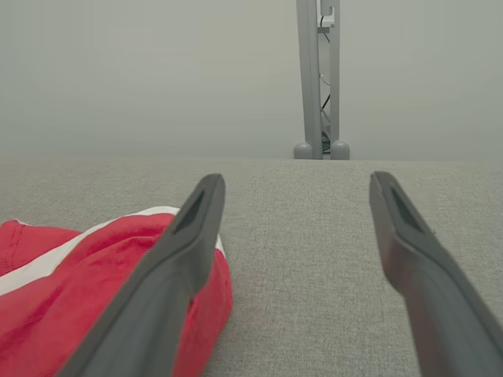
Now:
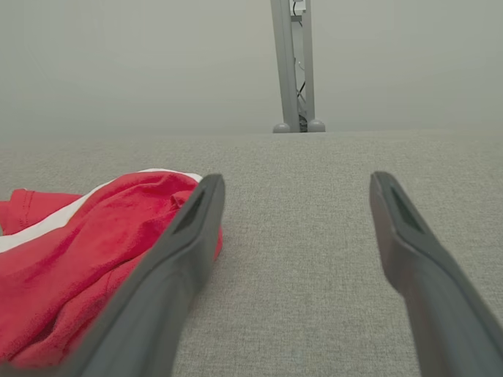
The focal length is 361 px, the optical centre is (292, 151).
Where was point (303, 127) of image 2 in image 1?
[325, 146]
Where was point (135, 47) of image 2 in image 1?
[153, 58]
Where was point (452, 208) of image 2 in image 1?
out of view
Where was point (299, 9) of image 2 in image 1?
[326, 21]
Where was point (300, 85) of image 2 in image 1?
[324, 100]
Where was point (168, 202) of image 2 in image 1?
hidden
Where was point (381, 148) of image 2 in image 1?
[419, 185]
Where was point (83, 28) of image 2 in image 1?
[101, 38]
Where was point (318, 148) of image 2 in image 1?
[345, 181]
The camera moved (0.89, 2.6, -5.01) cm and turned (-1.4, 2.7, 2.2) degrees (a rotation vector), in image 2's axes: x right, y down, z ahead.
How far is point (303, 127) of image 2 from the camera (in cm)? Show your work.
In image 1: (325, 146)
Lens distortion: small
With the camera's turn undone = (325, 146) rotated by (1.4, -2.7, -2.2) degrees = (308, 136)
Disparity in y = 136 − 127 = 9 px, too small to triangulate
Estimated depth ≈ 82.8 cm
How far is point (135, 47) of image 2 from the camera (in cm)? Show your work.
In image 1: (153, 58)
Lens distortion: small
With the camera's turn undone = (153, 58) rotated by (1.4, -2.7, -2.2) degrees = (128, 52)
Disparity in x = 128 − 135 = -7 px, too small to triangulate
Estimated depth ≈ 73.1 cm
